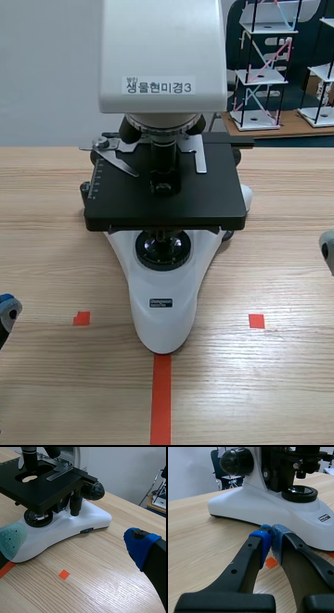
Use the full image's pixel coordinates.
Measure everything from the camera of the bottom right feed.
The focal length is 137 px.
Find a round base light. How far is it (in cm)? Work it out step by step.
Pixel: (300, 493)
Edges: (281, 493), (317, 495)
Apparent size = sqrt((317 - 281)^2 + (495 - 493)^2) = 36 px
Physical size: about 6.2 cm
Distance from the camera = focal length * physical size / apparent size = 137 * 6.2 / 36 = 23.6 cm
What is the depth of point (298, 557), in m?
0.086
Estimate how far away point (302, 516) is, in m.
0.224
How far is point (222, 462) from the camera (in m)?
0.262
